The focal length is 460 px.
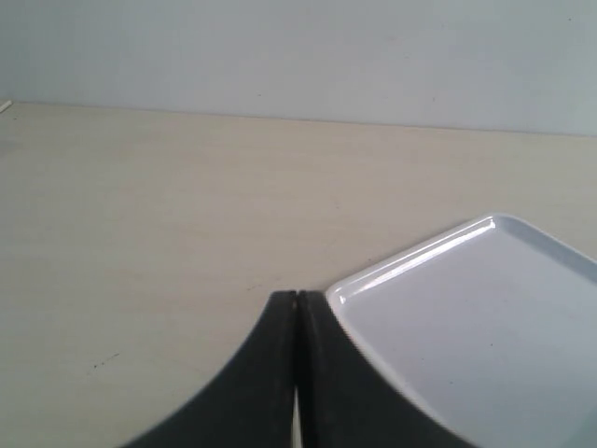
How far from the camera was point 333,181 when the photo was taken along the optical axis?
54.5cm

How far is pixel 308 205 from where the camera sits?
1.630 feet

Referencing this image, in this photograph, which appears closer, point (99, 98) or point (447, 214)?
point (447, 214)

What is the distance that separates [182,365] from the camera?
320mm

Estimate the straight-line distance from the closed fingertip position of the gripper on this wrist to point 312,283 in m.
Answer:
0.279

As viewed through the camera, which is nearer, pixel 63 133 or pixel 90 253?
pixel 90 253

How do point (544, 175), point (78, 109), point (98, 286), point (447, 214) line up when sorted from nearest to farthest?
point (98, 286) < point (447, 214) < point (544, 175) < point (78, 109)

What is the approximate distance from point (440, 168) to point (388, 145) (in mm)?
84

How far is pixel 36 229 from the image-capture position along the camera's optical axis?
17.07 inches

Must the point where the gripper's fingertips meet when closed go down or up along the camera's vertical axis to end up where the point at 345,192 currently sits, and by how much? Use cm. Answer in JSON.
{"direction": "up", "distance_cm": 4.4}

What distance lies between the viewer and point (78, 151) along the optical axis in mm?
564

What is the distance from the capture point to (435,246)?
0.442 meters

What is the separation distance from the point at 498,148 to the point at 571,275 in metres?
0.272

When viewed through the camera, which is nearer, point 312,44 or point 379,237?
point 379,237

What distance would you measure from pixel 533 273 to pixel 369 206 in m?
0.168

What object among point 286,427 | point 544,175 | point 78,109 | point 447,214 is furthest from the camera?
point 78,109

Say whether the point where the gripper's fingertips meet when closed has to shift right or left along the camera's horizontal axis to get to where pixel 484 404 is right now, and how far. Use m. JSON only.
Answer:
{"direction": "right", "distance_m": 0.124}

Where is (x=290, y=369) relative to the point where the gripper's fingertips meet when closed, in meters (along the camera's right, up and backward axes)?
(-0.003, 0.001, 0.034)

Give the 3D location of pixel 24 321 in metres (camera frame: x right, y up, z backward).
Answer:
(-0.201, -0.087, -0.343)

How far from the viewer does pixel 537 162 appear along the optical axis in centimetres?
62.6

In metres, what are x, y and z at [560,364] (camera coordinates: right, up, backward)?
(0.194, -0.119, -0.342)

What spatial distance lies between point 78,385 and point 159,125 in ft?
1.349

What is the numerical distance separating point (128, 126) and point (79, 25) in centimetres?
14.2

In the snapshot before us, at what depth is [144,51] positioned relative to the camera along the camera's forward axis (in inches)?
24.91

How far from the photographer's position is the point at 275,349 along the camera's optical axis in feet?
0.283

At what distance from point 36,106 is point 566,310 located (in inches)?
27.59

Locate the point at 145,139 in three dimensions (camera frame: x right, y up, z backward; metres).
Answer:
(-0.197, 0.084, -0.604)
